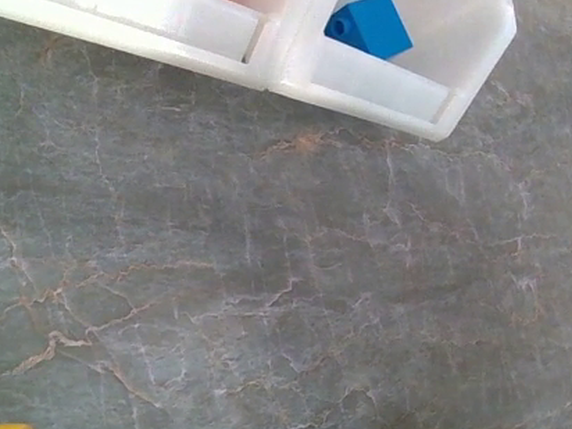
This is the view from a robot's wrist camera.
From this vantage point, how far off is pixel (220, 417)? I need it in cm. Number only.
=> 21.3
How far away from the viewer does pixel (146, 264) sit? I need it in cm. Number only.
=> 21.0
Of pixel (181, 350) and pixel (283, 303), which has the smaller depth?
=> pixel (181, 350)
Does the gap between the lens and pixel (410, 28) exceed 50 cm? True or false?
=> false
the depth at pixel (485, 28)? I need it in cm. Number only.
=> 28.1
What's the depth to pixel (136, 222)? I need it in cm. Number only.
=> 21.2
